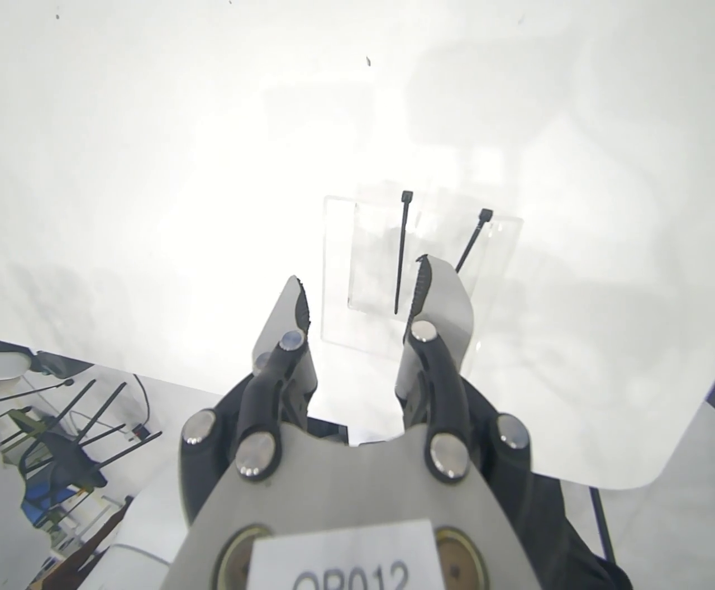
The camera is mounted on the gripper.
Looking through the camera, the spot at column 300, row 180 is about 17.3 cm away.
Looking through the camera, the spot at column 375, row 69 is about 13.6 cm away.
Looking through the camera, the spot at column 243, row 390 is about 8.0 cm away.
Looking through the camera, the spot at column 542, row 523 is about 52.0 cm away.
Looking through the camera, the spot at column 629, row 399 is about 15.9 cm away.
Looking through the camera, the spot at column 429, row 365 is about 7.5 cm away.
